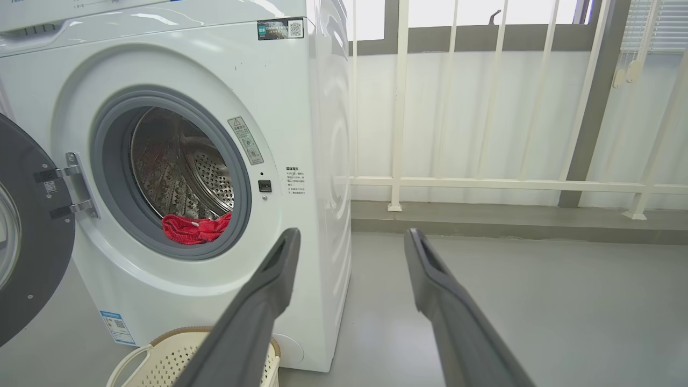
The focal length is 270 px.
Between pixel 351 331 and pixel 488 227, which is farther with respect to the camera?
pixel 488 227

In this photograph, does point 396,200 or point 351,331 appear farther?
point 396,200

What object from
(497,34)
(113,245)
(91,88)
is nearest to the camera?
(91,88)

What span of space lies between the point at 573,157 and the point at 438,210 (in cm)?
61.8

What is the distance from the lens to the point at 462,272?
92.0 centimetres

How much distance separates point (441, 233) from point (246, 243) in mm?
919

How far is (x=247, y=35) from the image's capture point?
1.187 feet

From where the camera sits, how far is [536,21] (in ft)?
3.317

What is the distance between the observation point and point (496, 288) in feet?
2.750

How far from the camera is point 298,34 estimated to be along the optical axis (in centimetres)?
35.1

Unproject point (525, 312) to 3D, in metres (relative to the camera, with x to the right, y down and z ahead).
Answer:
(0.525, 0.346, 0.734)

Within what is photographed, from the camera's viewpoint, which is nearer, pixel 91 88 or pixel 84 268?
pixel 91 88

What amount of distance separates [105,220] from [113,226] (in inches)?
0.85

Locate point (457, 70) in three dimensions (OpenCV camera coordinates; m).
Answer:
(0.487, -0.517, 1.097)

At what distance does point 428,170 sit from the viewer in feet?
4.078

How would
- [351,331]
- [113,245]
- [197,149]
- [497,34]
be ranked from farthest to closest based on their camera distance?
[497,34] > [197,149] > [351,331] > [113,245]

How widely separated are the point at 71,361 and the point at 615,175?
6.612 ft

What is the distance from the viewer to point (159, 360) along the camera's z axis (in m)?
0.523

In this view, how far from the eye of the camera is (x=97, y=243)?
21.02 inches

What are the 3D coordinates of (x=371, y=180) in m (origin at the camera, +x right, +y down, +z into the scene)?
(0.134, -0.054, 1.207)

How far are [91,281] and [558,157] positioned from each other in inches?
65.63

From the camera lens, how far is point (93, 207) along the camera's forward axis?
519mm

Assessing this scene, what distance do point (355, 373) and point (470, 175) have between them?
983 millimetres
